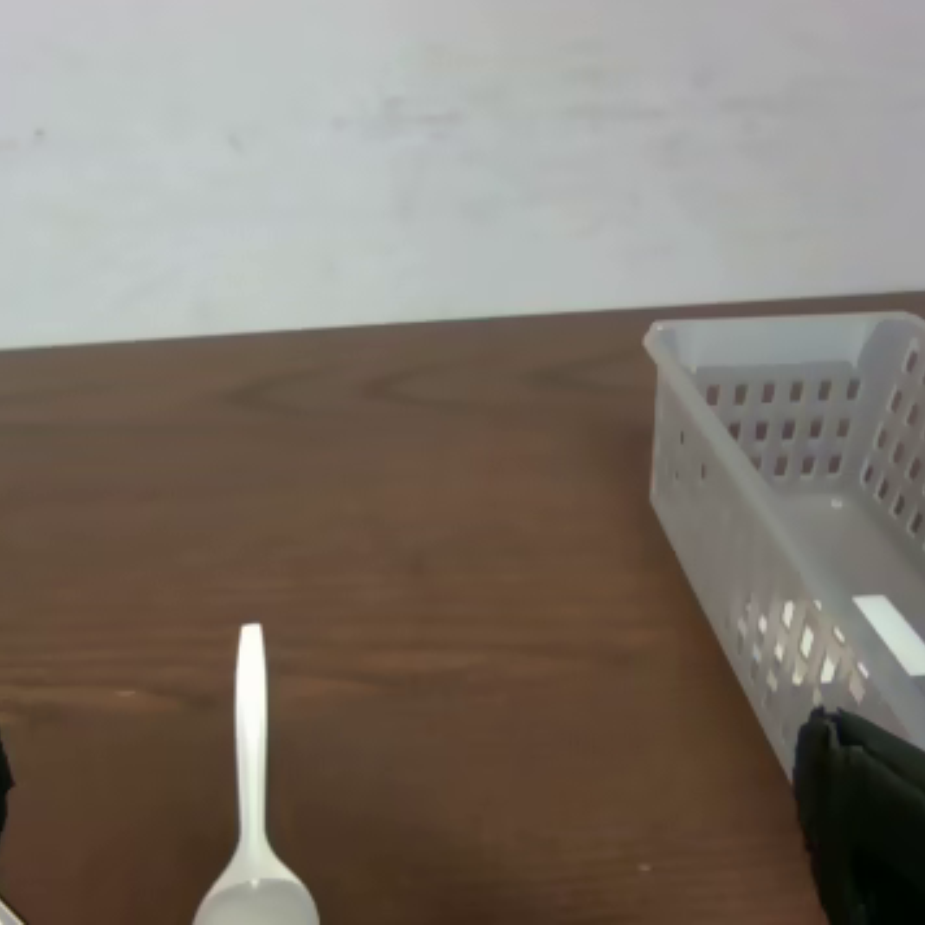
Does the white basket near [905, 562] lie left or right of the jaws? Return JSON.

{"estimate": "right"}

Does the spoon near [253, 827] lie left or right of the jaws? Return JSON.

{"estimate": "left"}

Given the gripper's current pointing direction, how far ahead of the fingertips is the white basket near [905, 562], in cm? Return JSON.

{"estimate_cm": 24.2}

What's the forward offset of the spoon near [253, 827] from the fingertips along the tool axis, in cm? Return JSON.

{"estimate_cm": 12.1}

